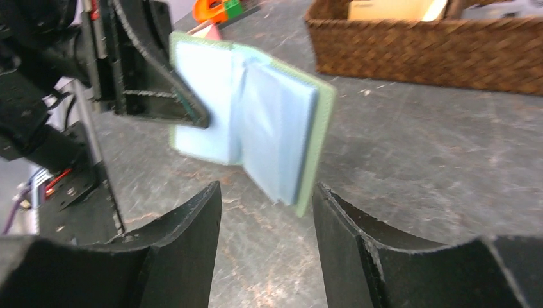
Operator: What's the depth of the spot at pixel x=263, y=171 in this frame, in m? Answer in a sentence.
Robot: The distance from the camera to the spot at pixel x=263, y=171 is 0.203 m.
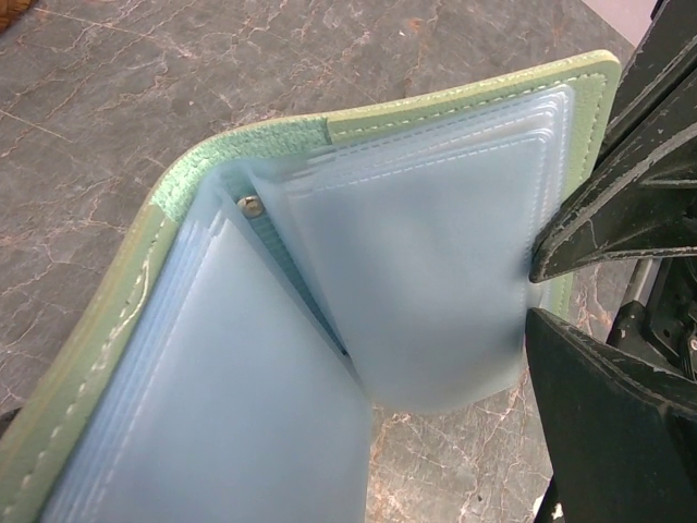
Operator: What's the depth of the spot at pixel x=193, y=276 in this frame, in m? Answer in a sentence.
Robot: The distance from the camera to the spot at pixel x=193, y=276 is 0.087 m.
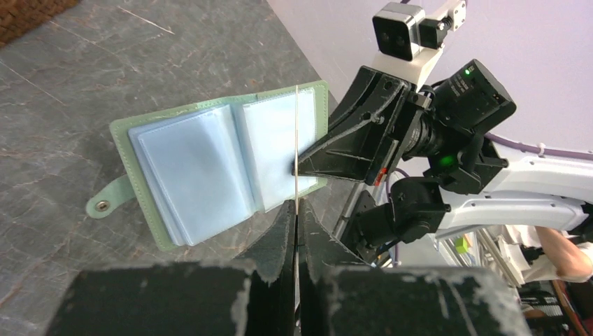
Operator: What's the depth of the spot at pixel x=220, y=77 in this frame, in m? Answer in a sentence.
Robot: The distance from the camera to the spot at pixel x=220, y=77 is 0.441 m.
